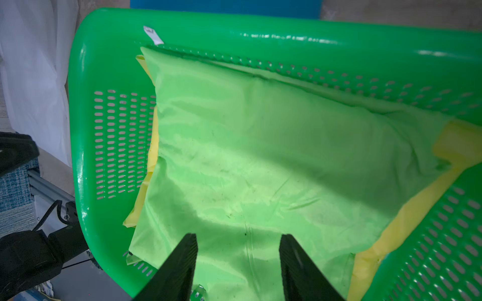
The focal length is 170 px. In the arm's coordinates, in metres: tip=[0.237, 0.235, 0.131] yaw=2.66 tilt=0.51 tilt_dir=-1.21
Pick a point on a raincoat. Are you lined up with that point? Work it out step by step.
Raincoat: pixel (260, 144)
Going straight down, the gripper lands at: (265, 201)
Gap right in the picture ≈ -0.004 m
Gap up in the picture ≈ 0.049 m
Picture right, in the arm's axes = (cos(yaw), sin(yaw)) = (cos(2.66), sin(2.66)) = (-0.886, 0.463)
Picture up, in the arm's axes = (-sin(yaw), cos(yaw)) = (-0.463, -0.886)
Move = gap right × picture right + gap up × picture up = -0.004 × (-0.886, 0.463) + 0.049 × (-0.463, -0.886) = (-0.019, -0.045) m
Target = tip + move = (0.237, 0.235) + (-0.019, -0.045) = (0.218, 0.190) m
Length of the move = √((-0.019)² + (-0.045)²) = 0.049 m
Lined up (within 0.02 m)? 0.049 ≥ 0.02, so no
